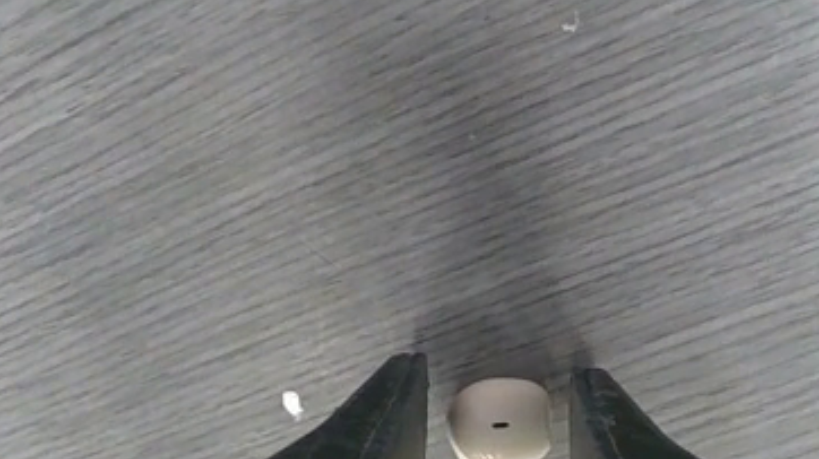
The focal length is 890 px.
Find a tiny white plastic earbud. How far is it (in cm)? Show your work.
Position in the image: (501, 412)
Edge pixels: (458, 455), (544, 455)
Size in the image = 544 − 458 = 86 px
True size ≈ 1.5 cm
Distance = focal length × true size ÷ size in the image = 890 × 1.5 ÷ 86 = 15.5 cm
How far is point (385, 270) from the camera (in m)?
0.150
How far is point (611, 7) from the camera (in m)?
0.132
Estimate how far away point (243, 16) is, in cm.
13.8
